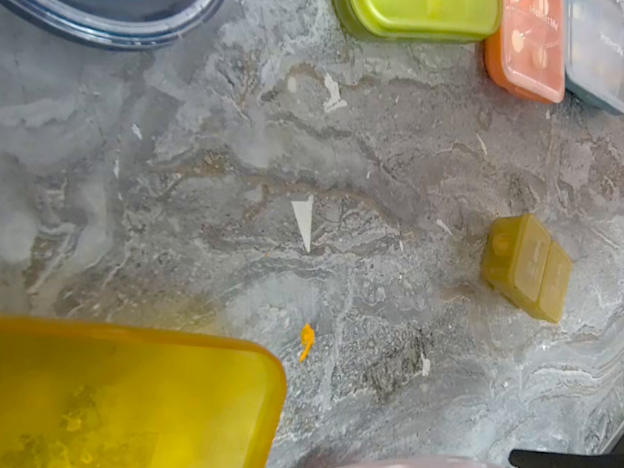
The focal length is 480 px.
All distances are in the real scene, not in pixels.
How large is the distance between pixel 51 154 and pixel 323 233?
89mm

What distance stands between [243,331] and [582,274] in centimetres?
27.1

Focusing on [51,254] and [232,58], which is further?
[232,58]

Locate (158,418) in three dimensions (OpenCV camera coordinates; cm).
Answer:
(-4.4, 5.2, 15.3)

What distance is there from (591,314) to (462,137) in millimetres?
191

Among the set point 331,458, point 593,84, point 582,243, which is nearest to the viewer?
point 331,458

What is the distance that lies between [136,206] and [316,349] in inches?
3.11

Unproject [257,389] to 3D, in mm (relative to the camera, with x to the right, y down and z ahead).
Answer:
(-17, 49, 166)

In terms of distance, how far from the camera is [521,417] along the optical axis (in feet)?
0.900

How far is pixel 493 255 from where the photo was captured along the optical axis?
0.247m

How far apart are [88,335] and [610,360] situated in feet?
1.236

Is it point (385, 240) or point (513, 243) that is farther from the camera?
point (513, 243)

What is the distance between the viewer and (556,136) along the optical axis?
308mm

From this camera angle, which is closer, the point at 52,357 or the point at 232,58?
the point at 52,357

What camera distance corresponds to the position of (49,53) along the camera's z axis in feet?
0.479

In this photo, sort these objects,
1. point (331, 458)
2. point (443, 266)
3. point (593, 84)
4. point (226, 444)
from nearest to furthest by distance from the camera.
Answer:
point (226, 444) < point (331, 458) < point (443, 266) < point (593, 84)

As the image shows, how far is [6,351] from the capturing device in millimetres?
136

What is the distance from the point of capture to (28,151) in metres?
0.142

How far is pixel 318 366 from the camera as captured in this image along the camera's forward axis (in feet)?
0.622

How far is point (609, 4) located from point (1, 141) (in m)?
0.347

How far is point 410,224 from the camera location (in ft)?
0.728

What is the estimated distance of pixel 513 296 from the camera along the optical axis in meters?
0.245

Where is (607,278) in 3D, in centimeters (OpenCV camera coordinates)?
(23.9, 3.4, 35.5)
